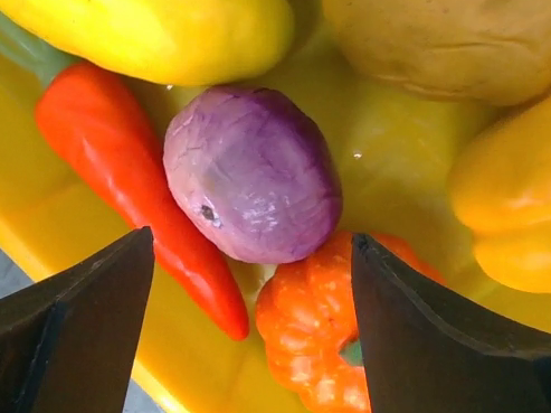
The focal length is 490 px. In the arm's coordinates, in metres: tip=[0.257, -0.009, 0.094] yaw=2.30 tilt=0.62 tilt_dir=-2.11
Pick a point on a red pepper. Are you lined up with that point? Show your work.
Red pepper: at (93, 121)
Spot straight below the gripper: (263, 216)
Error right in the image: about -0.077 m
Error up in the image: about 0.026 m
Image right, in the arm's axes = (cos(yaw), sin(yaw)) = (cos(2.30), sin(2.30)) = (-0.666, 0.746)
Image up, in the arm's axes = (-sin(yaw), cos(yaw)) = (-0.746, -0.666)
Move = error right * image right + error up * image up = -0.077 * (-0.666, 0.746) + 0.026 * (-0.746, -0.666) = (0.032, -0.075) m
Target = tip + move = (0.257, -0.009) + (0.032, -0.075) = (0.289, -0.084) m
Length of the move = sqrt(0.032^2 + (-0.075)^2) = 0.082 m
Lined up (within 0.02 m)? 0.082 >= 0.02, so no
